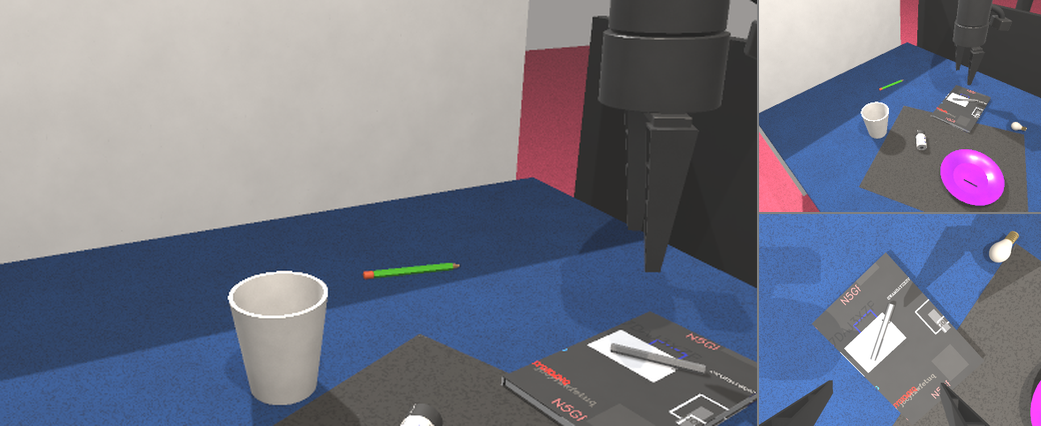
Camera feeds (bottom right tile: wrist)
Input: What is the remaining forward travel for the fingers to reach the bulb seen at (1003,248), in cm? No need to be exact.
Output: 10
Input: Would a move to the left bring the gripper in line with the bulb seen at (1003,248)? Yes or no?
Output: no
